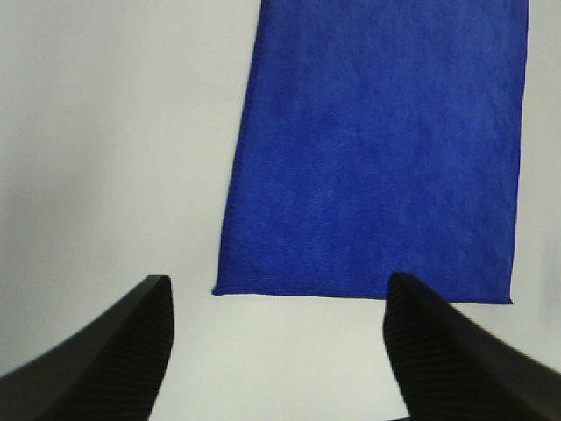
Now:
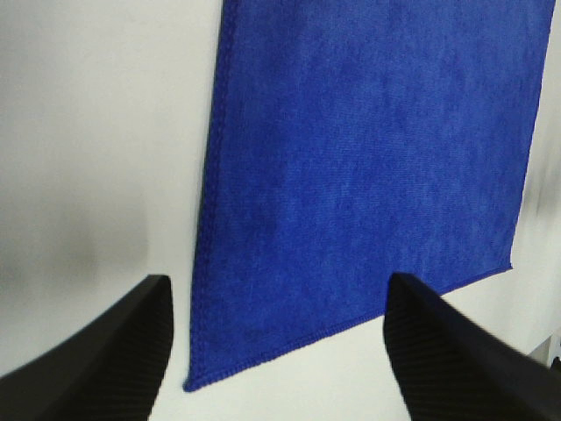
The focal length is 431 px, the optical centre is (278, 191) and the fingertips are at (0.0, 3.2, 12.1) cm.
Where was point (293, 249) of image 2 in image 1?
[289, 224]
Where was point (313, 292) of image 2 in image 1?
[305, 259]
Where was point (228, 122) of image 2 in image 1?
[247, 138]
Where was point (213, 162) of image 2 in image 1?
[238, 158]
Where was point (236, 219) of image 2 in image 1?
[251, 194]
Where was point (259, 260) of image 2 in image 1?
[266, 225]
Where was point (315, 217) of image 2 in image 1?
[306, 207]
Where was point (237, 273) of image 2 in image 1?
[250, 228]
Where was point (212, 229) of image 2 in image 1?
[235, 195]
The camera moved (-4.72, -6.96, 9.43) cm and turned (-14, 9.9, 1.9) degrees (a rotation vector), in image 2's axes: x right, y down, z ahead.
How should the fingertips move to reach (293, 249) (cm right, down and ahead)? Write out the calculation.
Match in image 1: (289, 224)
Lens distortion: small
With the camera's turn undone = (289, 224) rotated by (14, -9.9, -1.9) degrees = (213, 118)
Shift in y = 118 - 249 = -131 px
Pixels from centre = 118 - 191 = -73 px
Depth = (focal length * move down - pixels from centre * move ahead) / shift = (431 * (-6.96) - (-73) * 9.43) / (-131) = (-2999.76 - (-688.39)) / (-131) = -2311.37 / (-131) = 17.6 cm
Right of the camera = (x - centre x) * depth / focal length = (293 - 278) * 17.6 / 431 = 0.6 cm
Down from the camera = (y - centre y) * depth / focal length = (249 - 191) * 17.6 / 431 = 2.4 cm
From the fingertips = (right, down, depth) - fingertips = (0.6, 2.4, 17.6) - (0.0, 3.2, 12.1) = (0.6, -0.8, 5.5) cm
Between the fingers? no
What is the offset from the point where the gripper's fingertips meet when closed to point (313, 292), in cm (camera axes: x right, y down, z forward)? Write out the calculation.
Match in image 1: (305, 259)
Lens distortion: small
With the camera's turn undone = (305, 259) rotated by (14, -9.9, -1.9) degrees = (231, 153)
Shift in y = 153 - 292 = -139 px
Pixels from centre = 153 - 191 = -38 px
Depth = (focal length * move down - pixels from centre * move ahead) / shift = (431 * (-6.96) - (-38) * 9.43) / (-139) = (-2999.76 - (-358.34)) / (-139) = -2641.42 / (-139) = 19.0 cm
Right of the camera = (x - centre x) * depth / focal length = (313 - 278) * 19.0 / 431 = 1.5 cm
Down from the camera = (y - centre y) * depth / focal length = (292 - 191) * 19.0 / 431 = 4.5 cm
From the fingertips = (right, down, depth) - fingertips = (1.5, 4.5, 19.0) - (0.0, 3.2, 12.1) = (1.5, 1.3, 6.9) cm
Between the fingers? no
